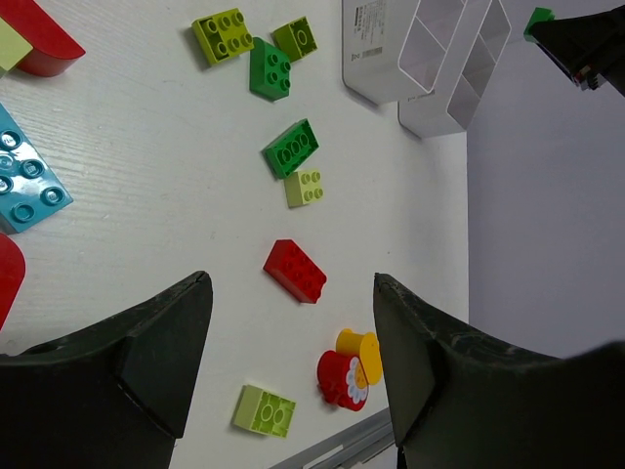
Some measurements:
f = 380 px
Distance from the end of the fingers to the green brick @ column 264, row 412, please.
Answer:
Around 8.3 inches, I'd say.
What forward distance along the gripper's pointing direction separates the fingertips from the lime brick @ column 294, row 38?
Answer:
11.0 inches more.
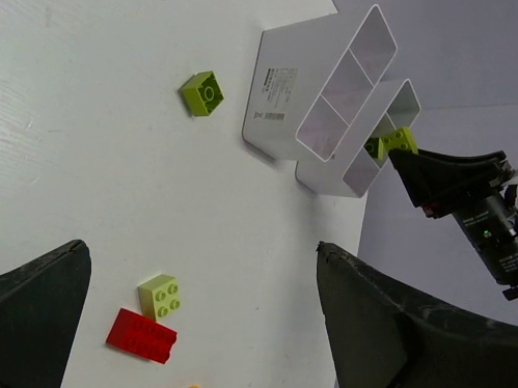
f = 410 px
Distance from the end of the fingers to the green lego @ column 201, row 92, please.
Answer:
Around 10.7 inches, I'd say.
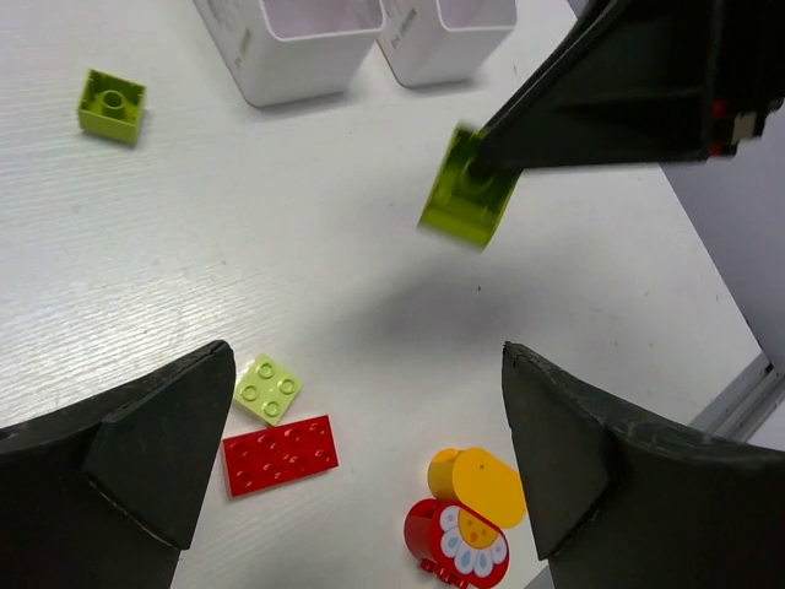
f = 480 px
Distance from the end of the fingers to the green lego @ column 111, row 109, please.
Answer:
Around 9.9 inches, I'd say.
